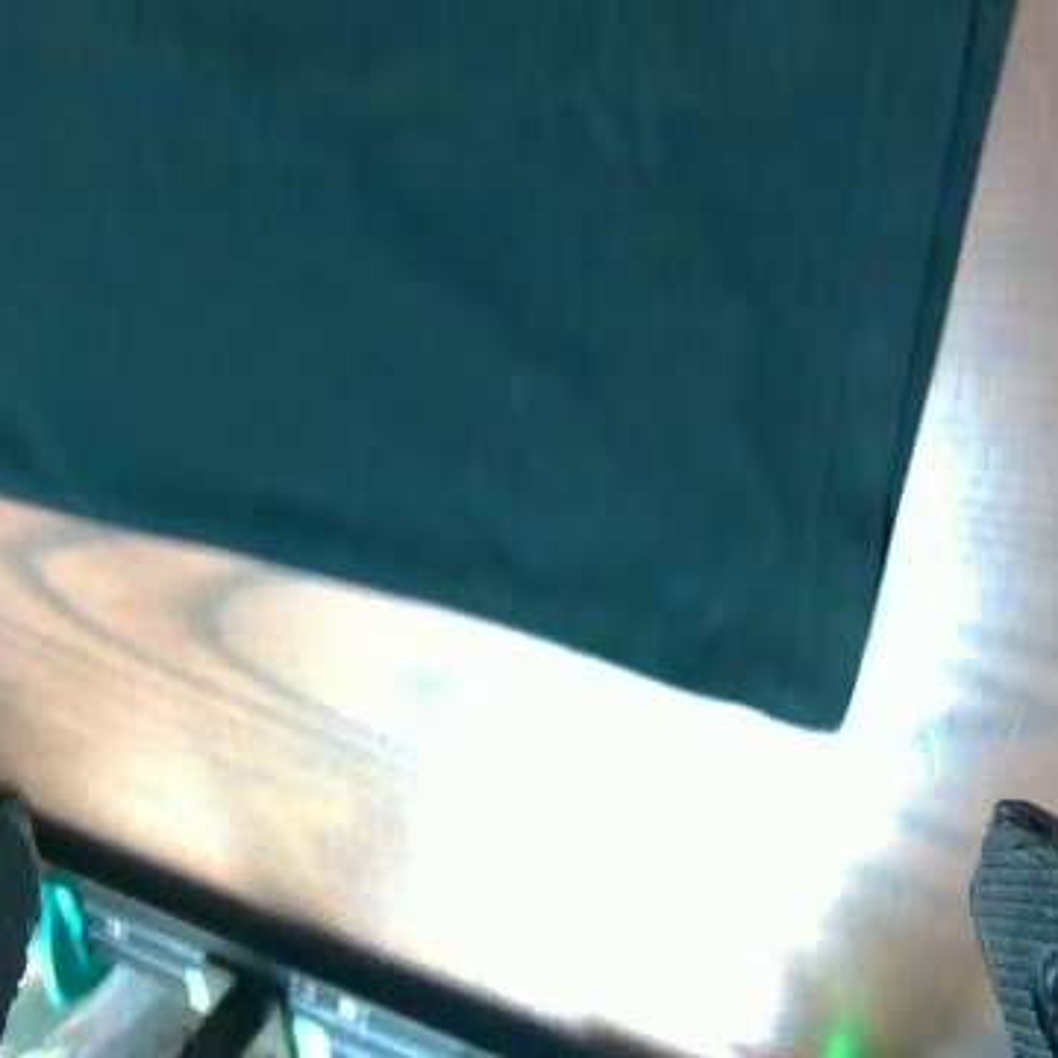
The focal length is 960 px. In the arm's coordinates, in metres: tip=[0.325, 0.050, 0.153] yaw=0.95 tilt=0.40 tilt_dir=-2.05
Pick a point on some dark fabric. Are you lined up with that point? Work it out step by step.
Dark fabric: at (415, 295)
Spot straight below the gripper: (771, 376)
Offset right in the image ≈ -0.097 m
Offset up in the image ≈ 0.009 m
Image right, in the arm's axes = (cos(yaw), sin(yaw)) = (cos(0.95), sin(0.95)) = (0.582, 0.813)
Image up, in the arm's axes = (-sin(yaw), cos(yaw)) = (-0.813, 0.582)
Move = offset right · image right + offset up · image up = -0.097 · (0.582, 0.813) + 0.009 · (-0.813, 0.582) = (-0.064, -0.074) m
New position = tip + move = (0.325, 0.050) + (-0.064, -0.074) = (0.261, -0.024) m
Length of the move = √((-0.064)² + (-0.074)²) = 0.098 m
Lined up (within 0.02 m)? 0.098 ≥ 0.02, so no
